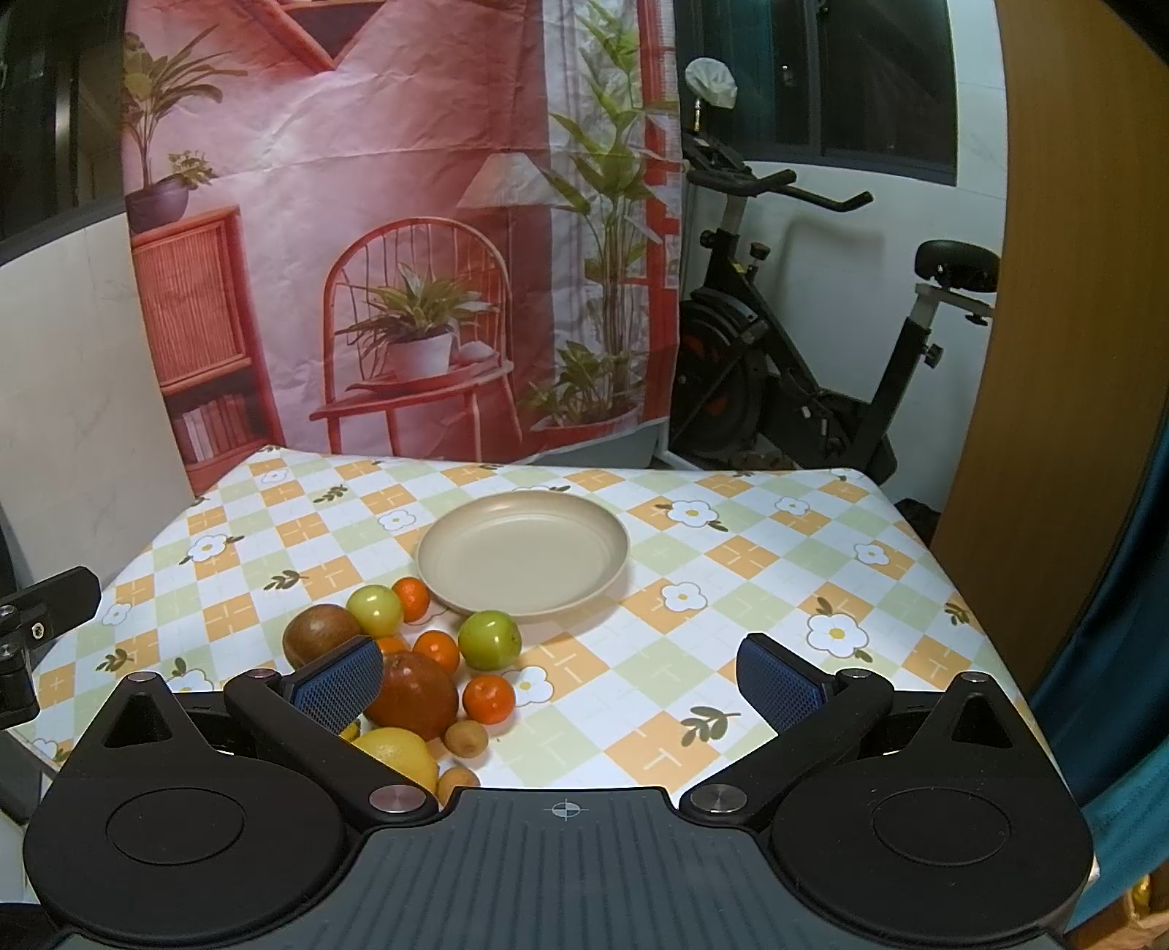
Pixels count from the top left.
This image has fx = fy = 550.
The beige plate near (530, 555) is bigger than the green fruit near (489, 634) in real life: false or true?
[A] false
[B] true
B
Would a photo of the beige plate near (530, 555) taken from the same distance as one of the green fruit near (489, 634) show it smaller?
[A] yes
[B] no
B
